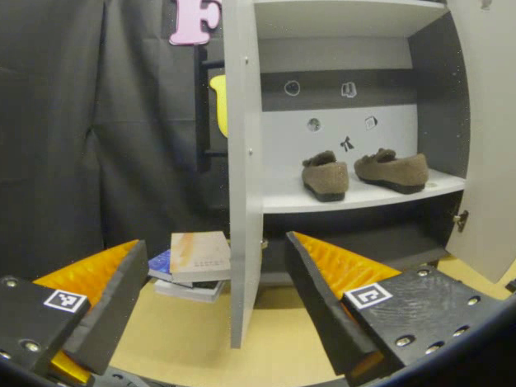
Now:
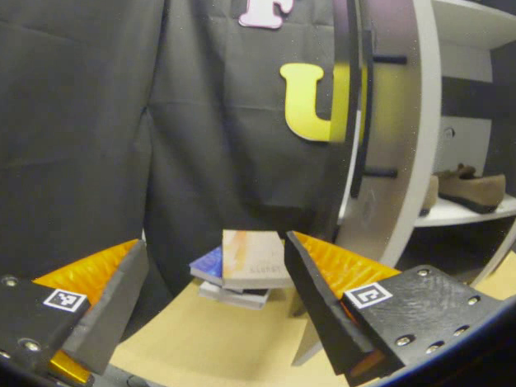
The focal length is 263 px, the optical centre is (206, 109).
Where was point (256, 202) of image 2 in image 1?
[202, 206]
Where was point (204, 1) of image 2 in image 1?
[138, 24]
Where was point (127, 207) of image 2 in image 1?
[83, 219]
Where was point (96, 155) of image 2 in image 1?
[50, 173]
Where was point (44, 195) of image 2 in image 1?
[8, 211]
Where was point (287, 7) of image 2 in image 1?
[213, 22]
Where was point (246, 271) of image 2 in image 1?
[191, 265]
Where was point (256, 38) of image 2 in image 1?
[186, 55]
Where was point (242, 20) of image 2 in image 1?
[172, 39]
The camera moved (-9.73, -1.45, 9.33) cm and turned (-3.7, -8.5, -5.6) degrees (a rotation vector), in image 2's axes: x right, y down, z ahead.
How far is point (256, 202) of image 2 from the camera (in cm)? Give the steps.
In image 1: (202, 206)
Lens distortion: too large to triangulate
Depth by eye: about 96.3 cm
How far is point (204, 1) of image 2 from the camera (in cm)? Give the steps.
In image 1: (138, 24)
Lens distortion: too large to triangulate
Depth by eye: about 109.2 cm
